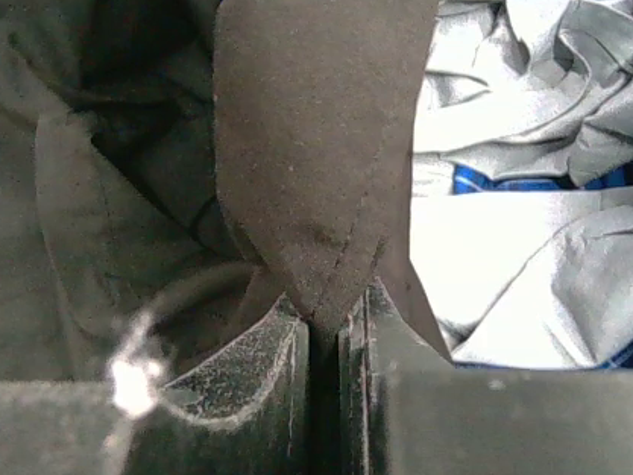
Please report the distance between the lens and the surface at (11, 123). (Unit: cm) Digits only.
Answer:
35.2
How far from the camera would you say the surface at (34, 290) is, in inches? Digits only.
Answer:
13.5
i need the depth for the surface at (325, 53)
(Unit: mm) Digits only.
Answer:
106
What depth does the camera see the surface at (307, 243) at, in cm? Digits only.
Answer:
10.8
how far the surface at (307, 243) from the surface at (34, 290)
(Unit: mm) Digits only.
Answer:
282
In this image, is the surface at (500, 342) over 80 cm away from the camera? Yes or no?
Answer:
no
